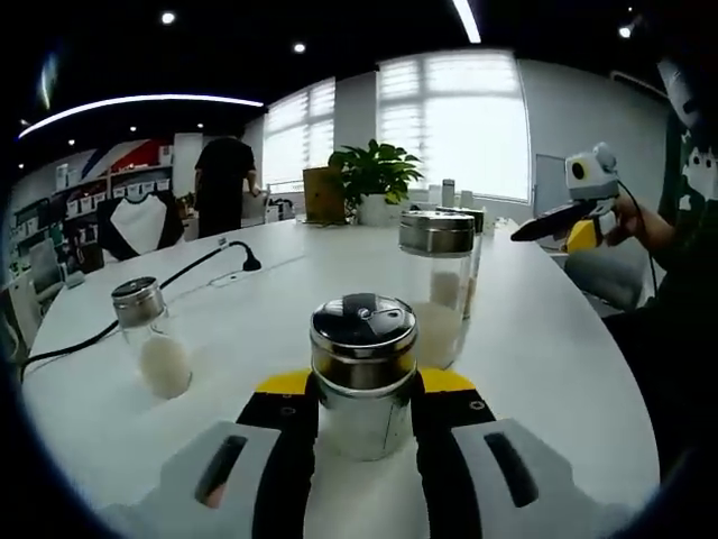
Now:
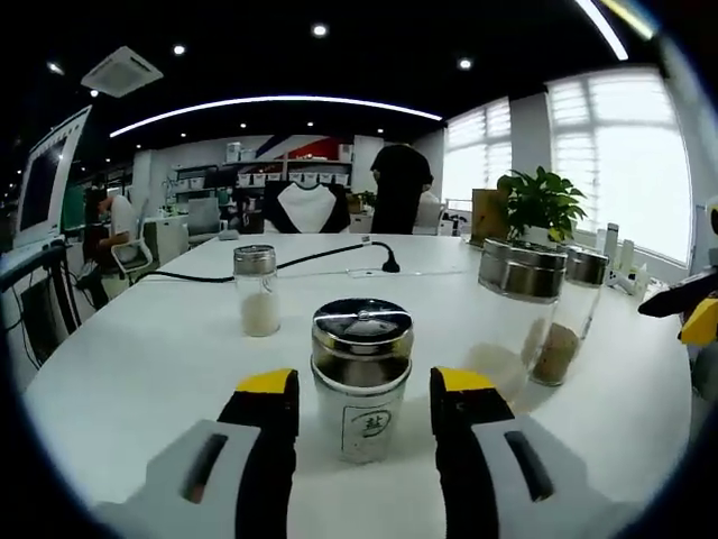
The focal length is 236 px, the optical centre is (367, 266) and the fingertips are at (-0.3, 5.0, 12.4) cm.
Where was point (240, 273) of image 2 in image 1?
[128, 324]
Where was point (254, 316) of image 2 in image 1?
[161, 370]
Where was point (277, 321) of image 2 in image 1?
[187, 368]
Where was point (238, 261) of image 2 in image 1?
[121, 309]
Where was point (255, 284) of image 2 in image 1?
[145, 331]
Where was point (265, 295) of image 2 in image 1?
[163, 341]
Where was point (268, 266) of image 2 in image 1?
[158, 304]
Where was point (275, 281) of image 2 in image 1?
[167, 320]
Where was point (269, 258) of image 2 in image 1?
[156, 294]
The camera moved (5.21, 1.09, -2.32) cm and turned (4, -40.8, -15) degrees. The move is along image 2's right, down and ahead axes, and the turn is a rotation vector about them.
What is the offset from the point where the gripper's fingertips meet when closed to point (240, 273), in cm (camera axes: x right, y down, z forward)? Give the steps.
Match in image 1: (128, 324)
Lens distortion: too large to triangulate
Estimated depth: about 20.1 cm
Right of the camera: about -12.0 cm
Down from the camera: about 0.6 cm
From the fingertips = (right, down, depth) - fingertips = (-12.0, 0.6, 20.1) - (-0.3, 5.0, 12.4) = (-11.7, -4.4, 7.7) cm
Between the fingers? no
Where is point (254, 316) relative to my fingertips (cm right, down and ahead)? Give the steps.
Match in image 1: (161, 370)
Lens distortion: too large to triangulate
Estimated depth: about 21.2 cm
Right of the camera: about -11.2 cm
Down from the camera: about 4.9 cm
From the fingertips = (right, down, depth) - fingertips = (-11.2, 4.9, 21.2) - (-0.3, 5.0, 12.4) = (-10.9, -0.1, 8.8) cm
Between the fingers? no
